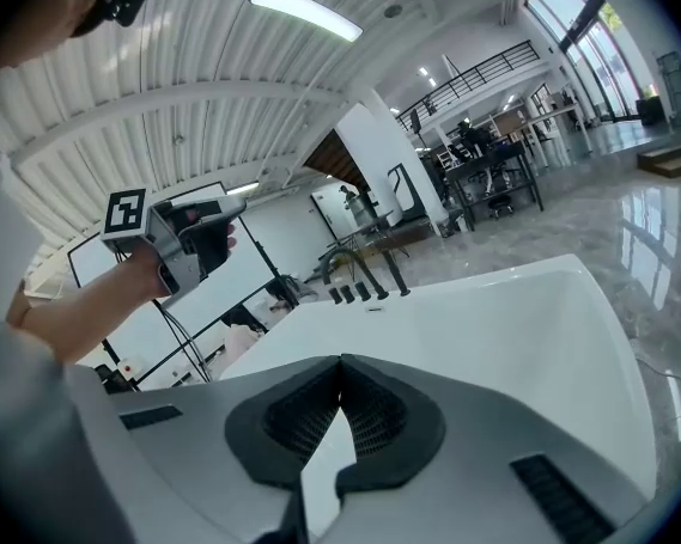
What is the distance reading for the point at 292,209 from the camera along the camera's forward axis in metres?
4.775

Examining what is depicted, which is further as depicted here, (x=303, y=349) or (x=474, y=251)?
(x=474, y=251)

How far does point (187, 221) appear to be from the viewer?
0.612ft

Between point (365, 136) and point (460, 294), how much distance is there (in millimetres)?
3900

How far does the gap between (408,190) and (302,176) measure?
3060mm

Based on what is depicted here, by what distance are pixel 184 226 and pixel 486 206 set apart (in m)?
3.190

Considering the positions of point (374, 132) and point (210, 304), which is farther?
point (374, 132)

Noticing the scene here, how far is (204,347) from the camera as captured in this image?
3.154m

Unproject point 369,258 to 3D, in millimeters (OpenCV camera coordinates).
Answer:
(606, -277, 3785)

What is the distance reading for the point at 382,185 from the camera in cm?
327.1

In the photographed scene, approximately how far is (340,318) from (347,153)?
432.6 centimetres

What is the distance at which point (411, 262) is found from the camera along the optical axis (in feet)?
8.029

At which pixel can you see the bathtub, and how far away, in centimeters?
(502, 321), 44.0 centimeters

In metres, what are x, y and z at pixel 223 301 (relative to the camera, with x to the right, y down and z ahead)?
(-0.781, 0.204, 1.084)

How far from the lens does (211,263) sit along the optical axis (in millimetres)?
253

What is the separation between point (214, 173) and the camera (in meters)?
2.530

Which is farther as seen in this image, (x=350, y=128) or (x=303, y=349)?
(x=350, y=128)

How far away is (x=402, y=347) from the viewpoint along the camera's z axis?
734 millimetres

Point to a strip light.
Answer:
[303,12]
